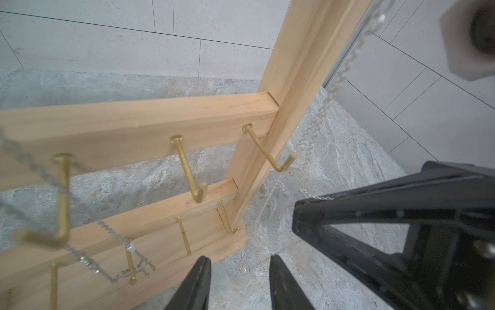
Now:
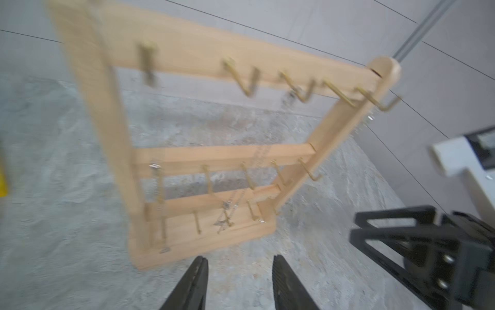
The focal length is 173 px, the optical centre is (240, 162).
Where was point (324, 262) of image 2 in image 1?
[319, 272]
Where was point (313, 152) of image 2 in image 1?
[276, 108]
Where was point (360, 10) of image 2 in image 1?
out of view
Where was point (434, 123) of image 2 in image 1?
[433, 66]
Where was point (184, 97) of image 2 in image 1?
[106, 71]
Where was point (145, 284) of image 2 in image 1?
out of view
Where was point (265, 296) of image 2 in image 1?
out of view
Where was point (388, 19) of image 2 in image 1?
out of view
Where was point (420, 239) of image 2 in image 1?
moved
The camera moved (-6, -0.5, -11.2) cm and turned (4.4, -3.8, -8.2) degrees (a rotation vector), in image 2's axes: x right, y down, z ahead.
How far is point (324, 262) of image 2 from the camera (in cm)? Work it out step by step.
In image 1: (319, 272)
Lens distortion: small, but non-square pixels can throw off triangulation
Estimated depth ≈ 32.7 cm
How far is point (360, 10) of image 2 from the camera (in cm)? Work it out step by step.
In image 1: out of view, so can't triangulate
Estimated depth ≈ 46.4 cm
